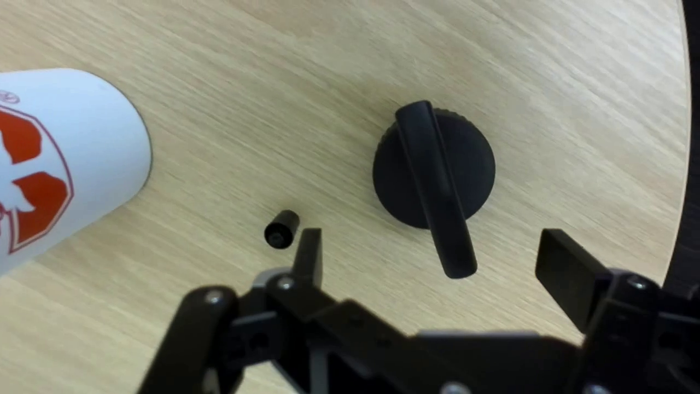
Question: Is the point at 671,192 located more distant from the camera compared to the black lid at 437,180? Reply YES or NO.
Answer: YES

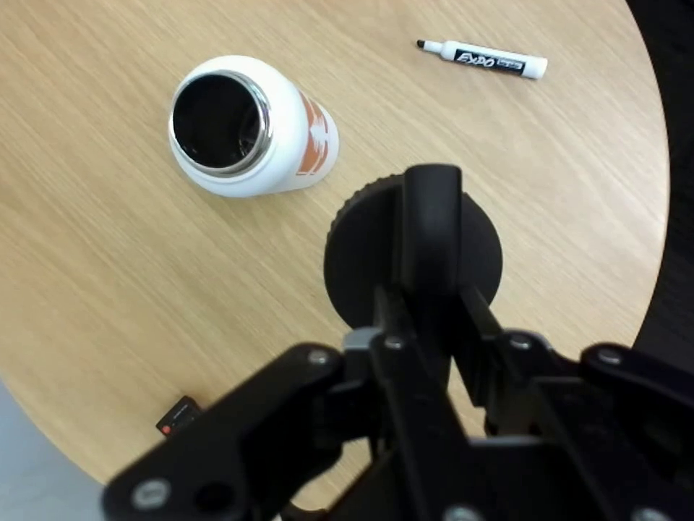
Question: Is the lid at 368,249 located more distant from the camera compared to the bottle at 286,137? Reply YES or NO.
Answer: NO

